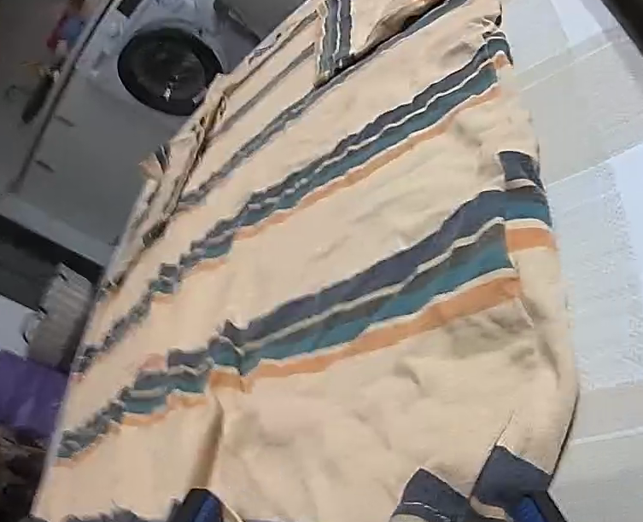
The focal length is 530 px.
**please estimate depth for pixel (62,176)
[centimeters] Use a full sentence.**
Pixel (62,176) is at a depth of 304 cm.

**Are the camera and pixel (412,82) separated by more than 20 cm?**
Yes.

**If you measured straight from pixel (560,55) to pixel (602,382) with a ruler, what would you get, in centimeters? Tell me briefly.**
Straight-line distance, pixel (560,55) to pixel (602,382): 15 cm.

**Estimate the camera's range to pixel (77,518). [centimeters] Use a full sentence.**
Looking through the camera, pixel (77,518) is about 35 cm away.

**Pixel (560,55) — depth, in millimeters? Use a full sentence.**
The depth of pixel (560,55) is 193 mm.

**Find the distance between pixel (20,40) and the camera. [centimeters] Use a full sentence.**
The camera is separated from pixel (20,40) by 267 cm.

